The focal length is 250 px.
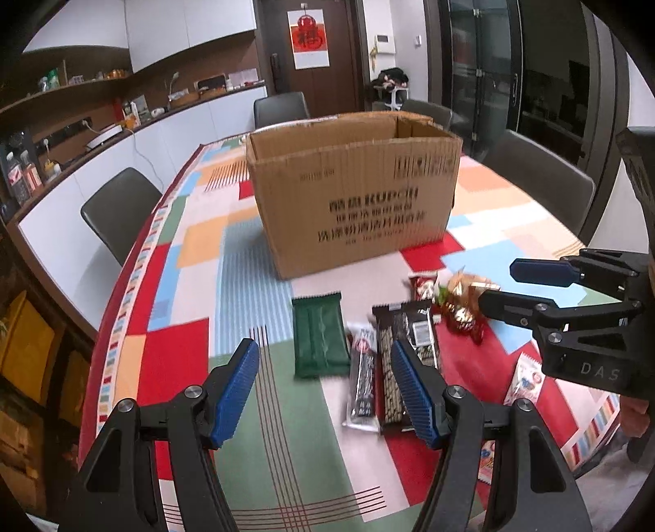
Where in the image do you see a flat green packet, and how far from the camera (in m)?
(319,339), 0.235 m

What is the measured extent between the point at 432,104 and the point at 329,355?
0.98 metres

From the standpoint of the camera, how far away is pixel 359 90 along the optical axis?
1977mm

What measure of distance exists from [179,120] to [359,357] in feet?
7.01

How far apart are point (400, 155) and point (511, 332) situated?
8.76 inches

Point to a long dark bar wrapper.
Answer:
(391, 387)

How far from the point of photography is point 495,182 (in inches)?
18.09

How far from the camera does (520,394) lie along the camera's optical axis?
0.16 metres

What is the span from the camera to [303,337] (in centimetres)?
24.0

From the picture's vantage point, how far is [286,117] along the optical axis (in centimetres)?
146.5

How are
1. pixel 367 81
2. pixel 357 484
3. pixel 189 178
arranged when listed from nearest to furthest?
pixel 357 484
pixel 189 178
pixel 367 81

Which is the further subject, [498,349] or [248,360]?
[498,349]

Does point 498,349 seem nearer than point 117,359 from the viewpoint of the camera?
Yes

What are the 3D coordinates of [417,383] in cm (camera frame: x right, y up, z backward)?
(3.4, -3.9, -8.2)

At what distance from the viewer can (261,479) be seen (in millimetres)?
154

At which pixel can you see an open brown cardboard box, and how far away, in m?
(352,201), 0.247 m

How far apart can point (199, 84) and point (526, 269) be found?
2405 mm

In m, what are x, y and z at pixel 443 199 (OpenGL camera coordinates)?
(0.144, 0.097, -0.272)

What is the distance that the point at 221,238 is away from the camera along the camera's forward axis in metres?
0.39

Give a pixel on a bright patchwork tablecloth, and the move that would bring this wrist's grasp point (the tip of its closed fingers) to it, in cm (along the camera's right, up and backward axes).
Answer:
(196, 253), offset (-20.7, 7.5, -23.9)

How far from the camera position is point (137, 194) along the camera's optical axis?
0.72m
